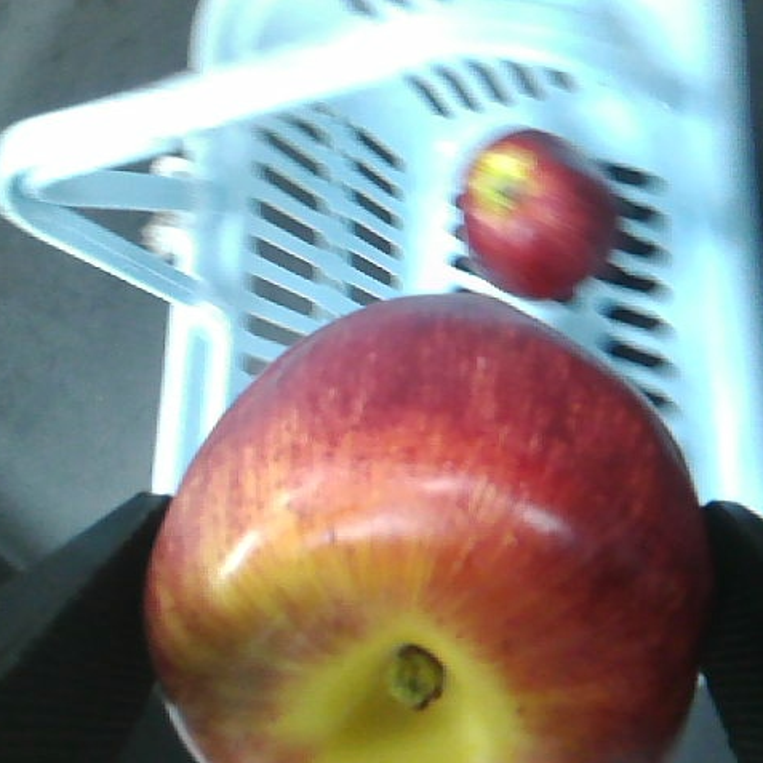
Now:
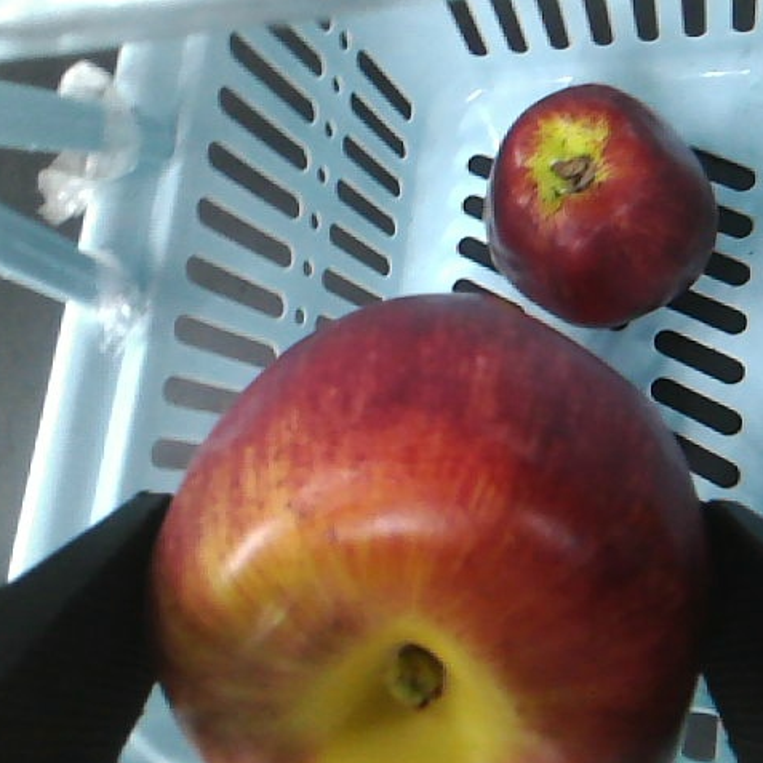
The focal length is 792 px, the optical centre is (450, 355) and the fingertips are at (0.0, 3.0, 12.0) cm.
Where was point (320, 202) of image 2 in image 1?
[339, 237]
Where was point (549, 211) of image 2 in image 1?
[500, 221]
